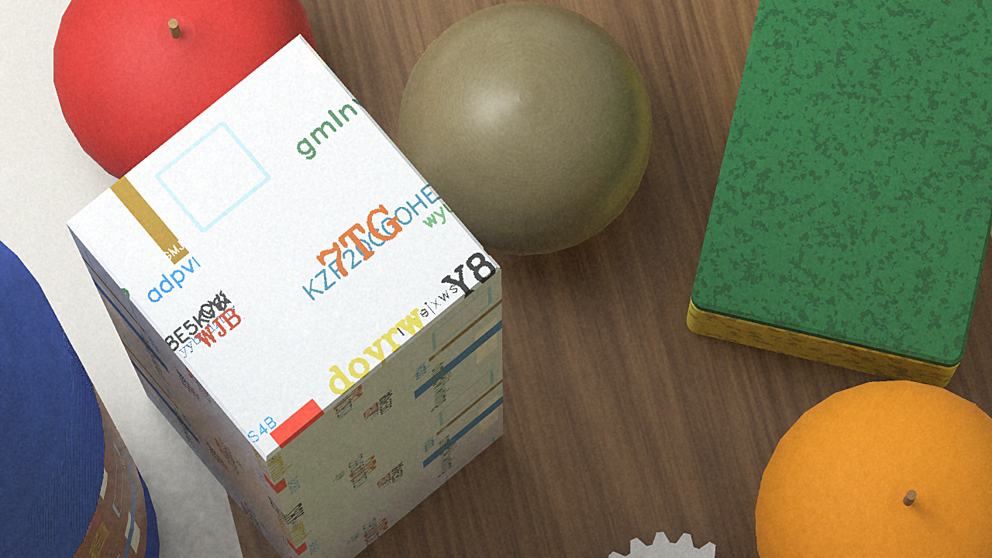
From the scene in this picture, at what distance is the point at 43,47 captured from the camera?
1.149 metres

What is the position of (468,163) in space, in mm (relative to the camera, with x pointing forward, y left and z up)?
(1081, 7, 30)

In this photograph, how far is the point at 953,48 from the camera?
110.9 cm

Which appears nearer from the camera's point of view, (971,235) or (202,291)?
(202,291)

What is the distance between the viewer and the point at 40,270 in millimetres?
1136

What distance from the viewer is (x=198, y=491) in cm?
112.4

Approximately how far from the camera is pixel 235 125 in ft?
3.034

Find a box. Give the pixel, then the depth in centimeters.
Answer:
(302,308), 91.6 centimeters

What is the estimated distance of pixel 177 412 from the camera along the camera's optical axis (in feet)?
3.483

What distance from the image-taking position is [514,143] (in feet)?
3.532

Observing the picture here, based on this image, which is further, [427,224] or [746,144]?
[746,144]

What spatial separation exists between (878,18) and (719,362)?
0.333 ft

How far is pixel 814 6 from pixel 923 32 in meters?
0.029

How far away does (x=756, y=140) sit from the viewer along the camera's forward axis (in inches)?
43.46

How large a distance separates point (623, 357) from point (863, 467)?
9.6 cm

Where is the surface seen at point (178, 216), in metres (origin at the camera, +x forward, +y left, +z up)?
(0.921, 0.069, 0.014)

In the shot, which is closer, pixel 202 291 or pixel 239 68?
pixel 202 291

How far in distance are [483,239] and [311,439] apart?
181 mm
